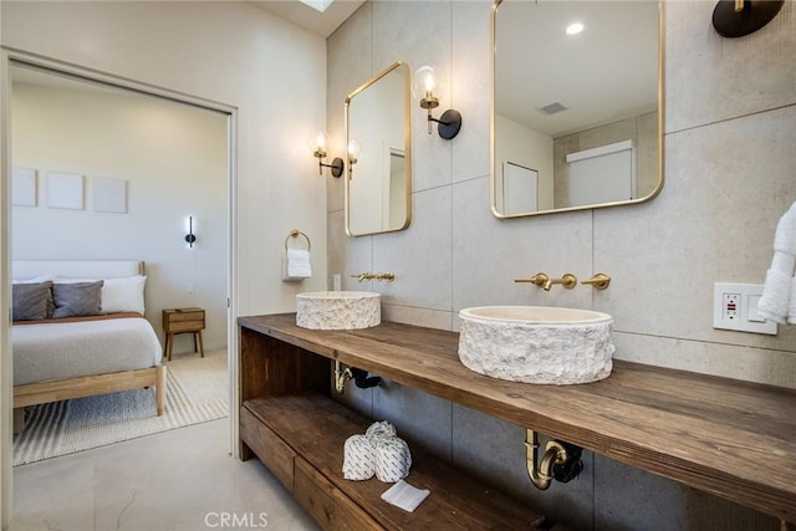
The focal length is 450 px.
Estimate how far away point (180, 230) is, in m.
3.401
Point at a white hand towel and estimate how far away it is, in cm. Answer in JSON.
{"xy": [776, 296], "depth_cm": 77.6}
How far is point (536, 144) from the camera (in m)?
1.215
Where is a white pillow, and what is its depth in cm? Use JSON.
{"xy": [118, 292], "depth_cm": 290.8}
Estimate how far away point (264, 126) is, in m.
1.795
